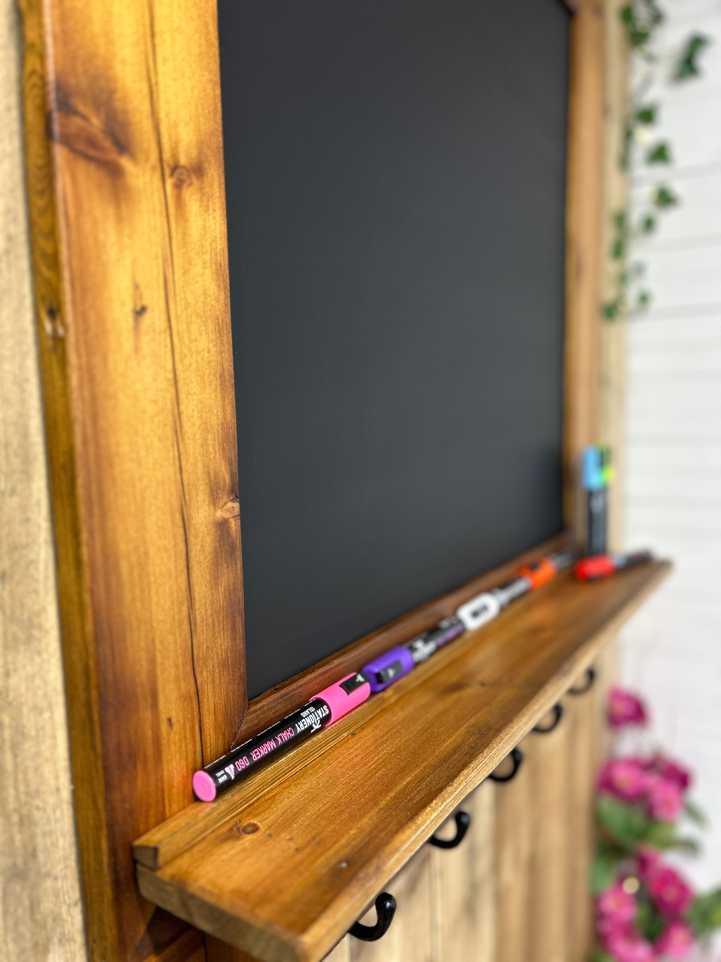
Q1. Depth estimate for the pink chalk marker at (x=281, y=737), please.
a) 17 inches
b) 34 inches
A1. a)

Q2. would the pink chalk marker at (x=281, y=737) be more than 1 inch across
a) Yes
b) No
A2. b)

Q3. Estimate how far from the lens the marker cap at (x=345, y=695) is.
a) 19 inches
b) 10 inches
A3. a)

